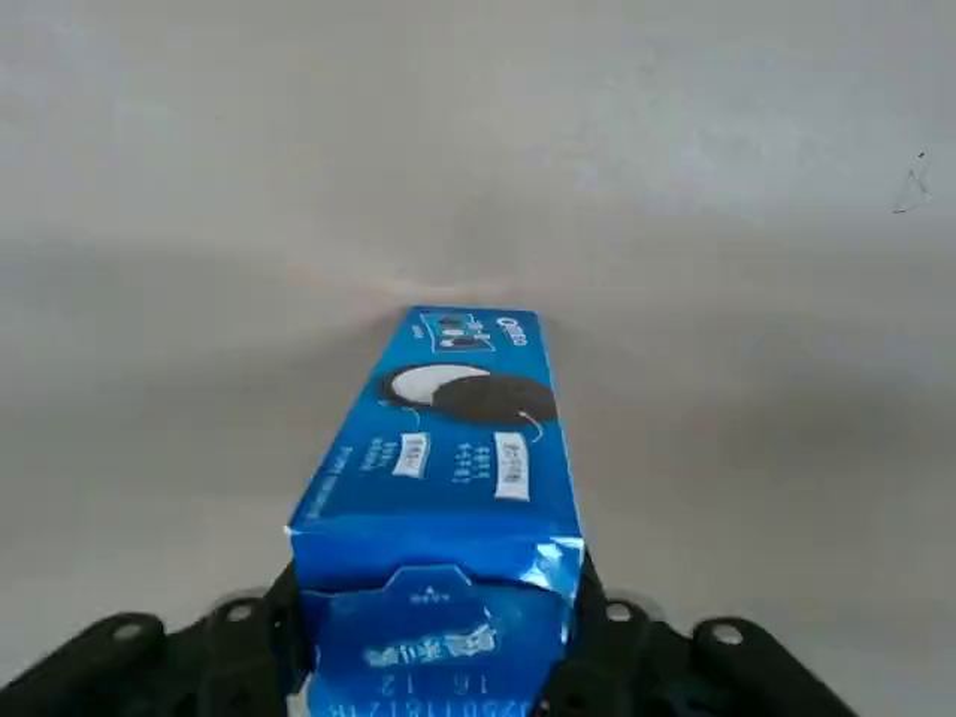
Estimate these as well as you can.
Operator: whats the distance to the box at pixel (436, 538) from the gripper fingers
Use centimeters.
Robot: Something like 5.3 cm.
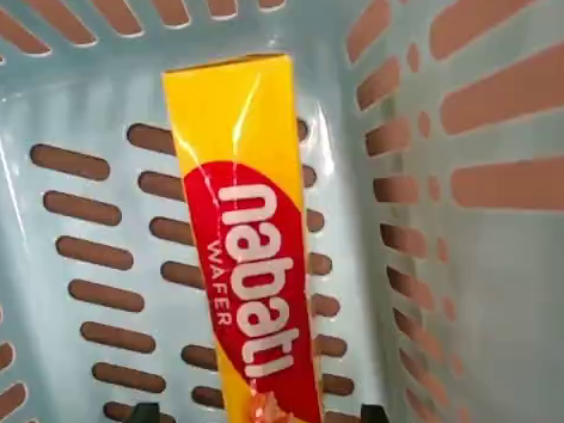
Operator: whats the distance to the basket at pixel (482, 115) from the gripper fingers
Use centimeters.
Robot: Something like 11.3 cm.
